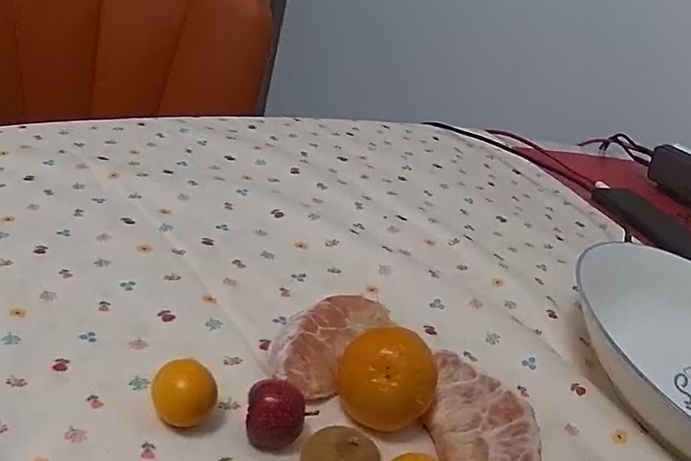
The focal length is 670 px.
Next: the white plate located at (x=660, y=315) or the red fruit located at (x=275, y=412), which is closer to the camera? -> the red fruit
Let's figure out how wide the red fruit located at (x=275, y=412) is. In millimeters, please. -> ~21 mm
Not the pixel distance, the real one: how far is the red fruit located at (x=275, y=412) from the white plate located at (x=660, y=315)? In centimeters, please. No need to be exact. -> ~27 cm
